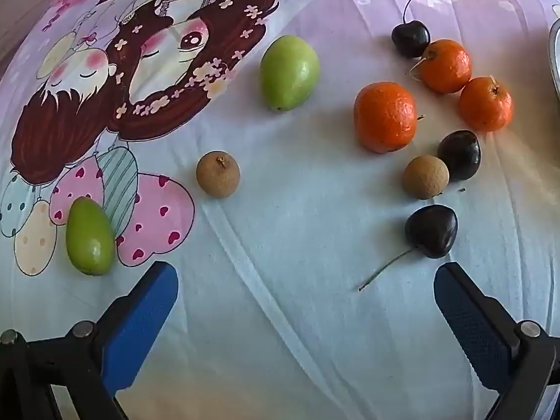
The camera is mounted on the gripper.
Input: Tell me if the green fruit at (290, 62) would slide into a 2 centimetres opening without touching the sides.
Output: No
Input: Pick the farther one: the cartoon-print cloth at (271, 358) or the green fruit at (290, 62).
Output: The green fruit
